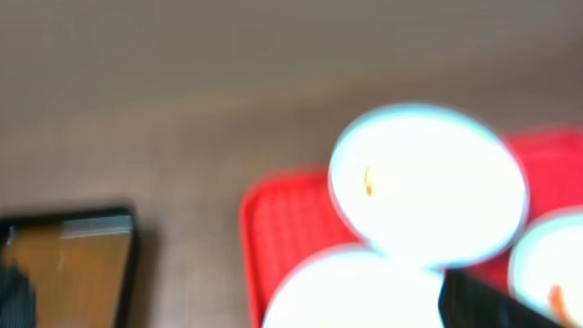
Query: Does the black tray at (72, 280) appear on the left or right relative to the tool tip?
Result: left
Query: How much approach distance remains between the fingertips and the black tray at (72, 280)?
Result: about 0.250 meters
